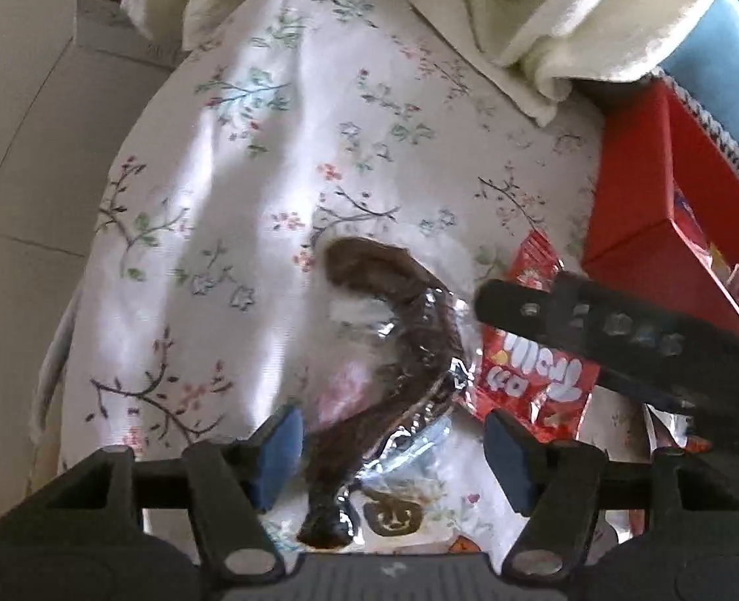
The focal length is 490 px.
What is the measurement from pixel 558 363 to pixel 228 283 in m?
0.15

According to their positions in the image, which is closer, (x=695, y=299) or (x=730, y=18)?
(x=695, y=299)

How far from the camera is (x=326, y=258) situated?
0.20m

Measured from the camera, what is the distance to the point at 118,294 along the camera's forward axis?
165mm

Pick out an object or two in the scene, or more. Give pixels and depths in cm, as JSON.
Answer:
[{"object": "floral tablecloth", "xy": [232, 164], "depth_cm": 19.8}]

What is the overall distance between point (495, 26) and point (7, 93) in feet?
1.67

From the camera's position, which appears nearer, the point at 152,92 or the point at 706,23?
the point at 706,23

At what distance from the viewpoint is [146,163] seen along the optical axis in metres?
0.19

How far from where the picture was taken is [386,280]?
19.7cm

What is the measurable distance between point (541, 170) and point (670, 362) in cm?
19.1

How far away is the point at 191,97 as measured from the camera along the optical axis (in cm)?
20.2

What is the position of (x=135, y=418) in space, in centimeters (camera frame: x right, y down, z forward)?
(-8.3, 4.1, 15.6)

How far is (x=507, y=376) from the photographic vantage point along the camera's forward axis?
0.21m

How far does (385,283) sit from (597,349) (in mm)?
87

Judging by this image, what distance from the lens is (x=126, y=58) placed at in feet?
1.54

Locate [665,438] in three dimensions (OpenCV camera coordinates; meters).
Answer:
(0.181, 0.085, 0.253)

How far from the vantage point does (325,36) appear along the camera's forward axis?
0.24m

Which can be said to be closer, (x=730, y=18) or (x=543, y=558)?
(x=543, y=558)
